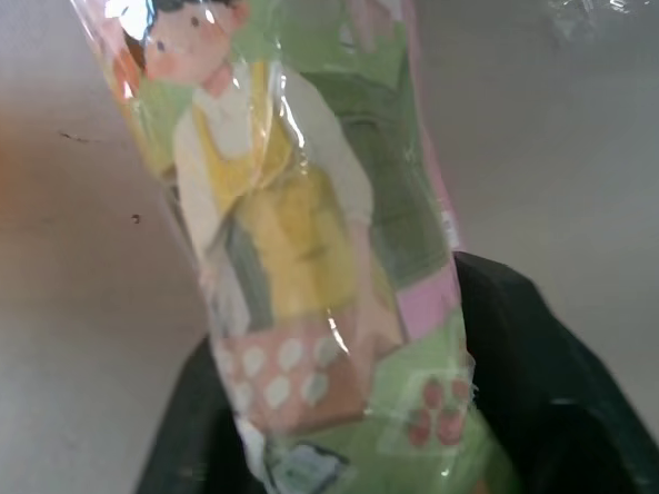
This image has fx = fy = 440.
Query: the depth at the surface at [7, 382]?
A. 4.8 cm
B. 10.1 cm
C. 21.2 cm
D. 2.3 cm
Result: B
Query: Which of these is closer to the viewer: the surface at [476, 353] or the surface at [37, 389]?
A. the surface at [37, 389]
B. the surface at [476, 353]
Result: B
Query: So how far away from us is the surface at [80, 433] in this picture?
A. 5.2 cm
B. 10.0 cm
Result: B
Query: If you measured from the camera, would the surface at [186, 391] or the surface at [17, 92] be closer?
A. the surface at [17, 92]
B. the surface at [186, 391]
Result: B
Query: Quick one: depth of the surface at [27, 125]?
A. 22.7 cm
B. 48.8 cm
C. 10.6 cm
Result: C
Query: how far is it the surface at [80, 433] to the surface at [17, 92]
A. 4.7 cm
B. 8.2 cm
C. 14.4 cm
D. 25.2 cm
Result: B
